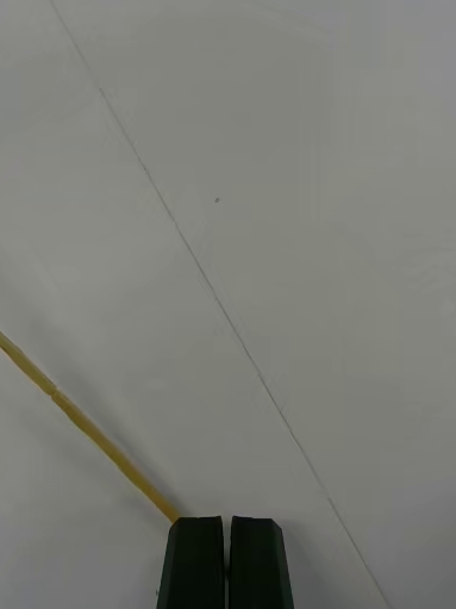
Would you say the pale yellowish stem @ [60, 399] lies more than 300 millimeters from where the camera is? Return a boolean. Answer: false
what depth is the point at [213, 503] at Answer: It's about 113 millimeters away.
What's the camera's distance to the point at [68, 433]? Answer: Looks like 119 millimeters.
Give me the range from the camera to the point at [48, 446]. Answer: Around 118 millimeters.
The point at [395, 136] or the point at [104, 533], farther from camera? Answer: It would be the point at [395, 136].
Compute the depth of the point at [102, 362] in camera coordinates. Answer: 124 millimeters from the camera.
